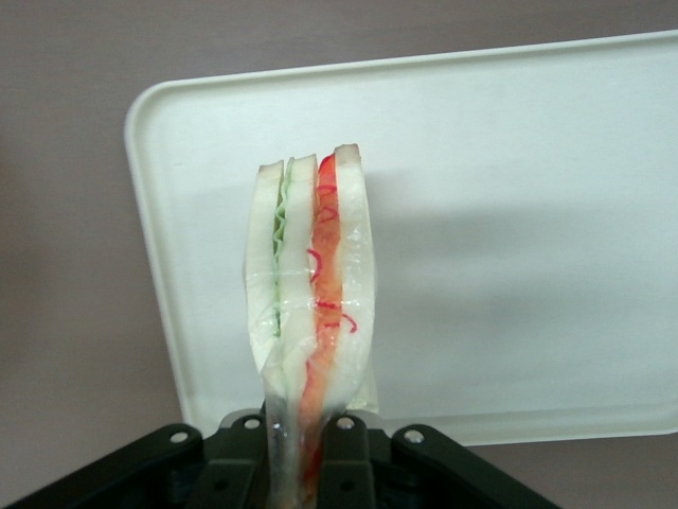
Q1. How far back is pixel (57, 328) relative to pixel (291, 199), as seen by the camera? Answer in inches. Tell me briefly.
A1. My estimate is 5.7 inches.

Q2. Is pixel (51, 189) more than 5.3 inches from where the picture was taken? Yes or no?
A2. yes

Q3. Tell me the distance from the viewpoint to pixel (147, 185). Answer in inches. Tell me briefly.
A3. 10.5 inches, roughly.

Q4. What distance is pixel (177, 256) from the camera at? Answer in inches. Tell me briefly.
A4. I'd say 11.0 inches.

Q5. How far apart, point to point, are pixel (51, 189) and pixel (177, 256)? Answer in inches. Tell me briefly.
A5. My estimate is 3.7 inches.

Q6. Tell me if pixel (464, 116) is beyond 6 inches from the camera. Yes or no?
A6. yes

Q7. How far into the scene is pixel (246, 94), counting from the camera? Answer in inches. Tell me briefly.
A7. Maybe 9.9 inches.

